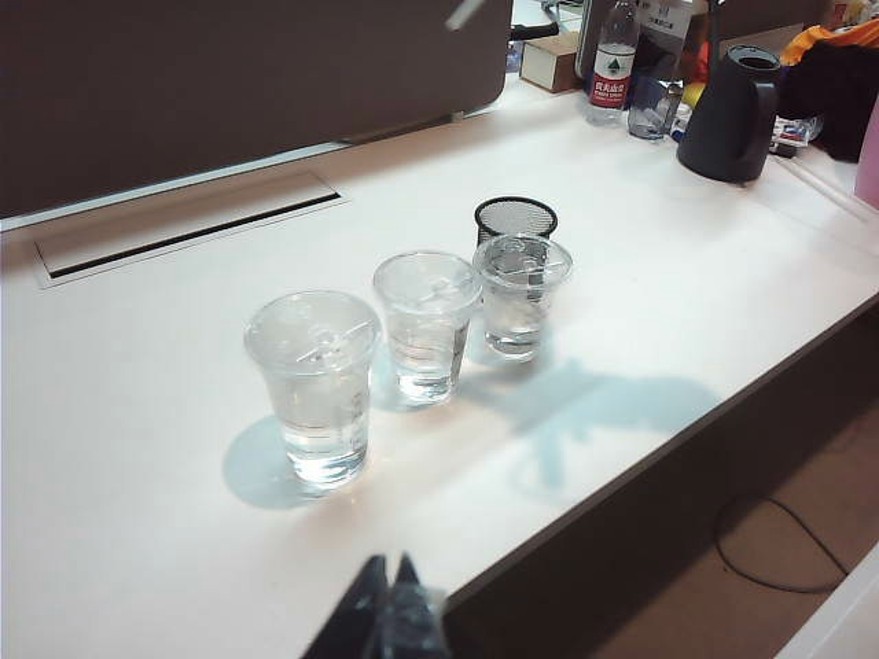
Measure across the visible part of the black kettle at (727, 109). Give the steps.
Actual size ≈ 11.3 cm
Endpoints: (701, 99), (772, 128)
Apparent size = √((772 − 701)² + (128 − 99)²) = 77 px
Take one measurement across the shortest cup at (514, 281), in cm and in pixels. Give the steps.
Actual size ≈ 12.2 cm
Endpoints: (488, 345), (534, 234)
Apparent size = √((534 − 488)² + (345 − 234)²) = 120 px
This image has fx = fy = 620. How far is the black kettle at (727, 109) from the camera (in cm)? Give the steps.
Distance from the camera = focal length × actual size / apparent size = 620 × 11.3 / 77 = 91.0 cm
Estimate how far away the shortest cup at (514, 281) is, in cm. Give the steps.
Distance from the camera = focal length × actual size / apparent size = 620 × 12.2 / 120 = 63.0 cm
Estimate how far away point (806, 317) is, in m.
0.74
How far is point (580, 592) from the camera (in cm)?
123.4
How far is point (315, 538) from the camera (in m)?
0.48
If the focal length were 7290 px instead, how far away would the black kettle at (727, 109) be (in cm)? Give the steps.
Distance from the camera = focal length × actual size / apparent size = 7290 × 11.3 / 77 = 1069.8 cm
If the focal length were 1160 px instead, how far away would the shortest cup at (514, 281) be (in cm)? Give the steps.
Distance from the camera = focal length × actual size / apparent size = 1160 × 12.2 / 120 = 117.9 cm
